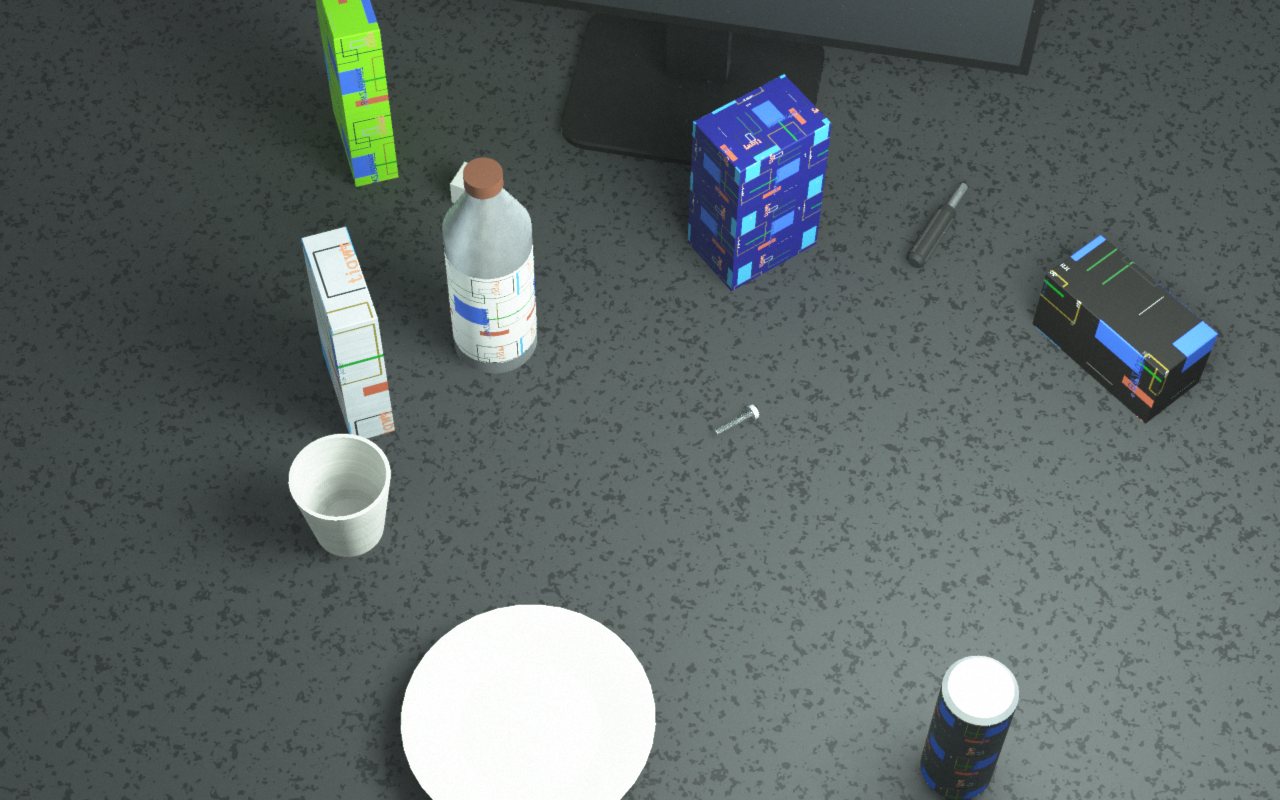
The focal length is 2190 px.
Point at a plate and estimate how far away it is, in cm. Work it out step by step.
Position in the image: (528, 710)
Edge pixels: (403, 702), (653, 702)
Size in pixels = 653 − 403 = 250 px
Real size ≈ 18.4 cm
Depth = focal length × real size / size in pixels = 2190 × 18.4 / 250 = 161.2 cm
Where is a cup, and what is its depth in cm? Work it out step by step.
Position in the image: (342, 491)
Edge pixels: (339, 434), (339, 555)
Size in pixels = 555 − 434 = 121 px
Real size ≈ 9.4 cm
Depth = focal length × real size / size in pixels = 2190 × 9.4 / 121 = 170.1 cm
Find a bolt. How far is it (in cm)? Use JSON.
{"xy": [739, 419], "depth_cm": 177.1}
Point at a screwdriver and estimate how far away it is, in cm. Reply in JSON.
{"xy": [934, 230], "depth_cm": 186.9}
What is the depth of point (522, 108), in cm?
196.3
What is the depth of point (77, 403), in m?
1.783
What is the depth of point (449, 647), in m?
1.640
